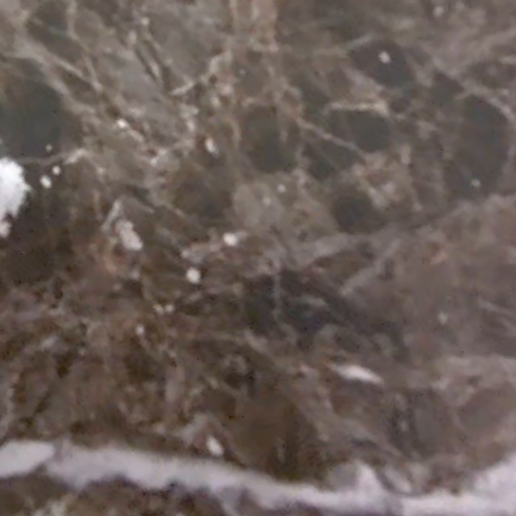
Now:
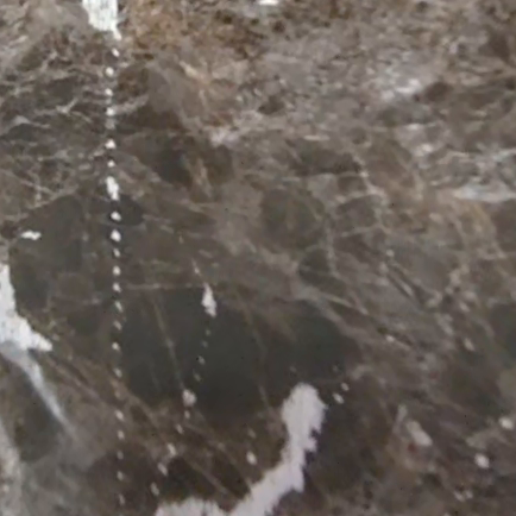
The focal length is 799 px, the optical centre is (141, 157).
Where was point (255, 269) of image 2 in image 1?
out of view
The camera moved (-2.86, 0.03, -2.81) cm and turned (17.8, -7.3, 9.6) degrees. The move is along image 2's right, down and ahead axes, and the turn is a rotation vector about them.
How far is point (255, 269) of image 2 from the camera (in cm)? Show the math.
Match in image 1: out of view, so can't triangulate
Depth by eye: about 13.9 cm
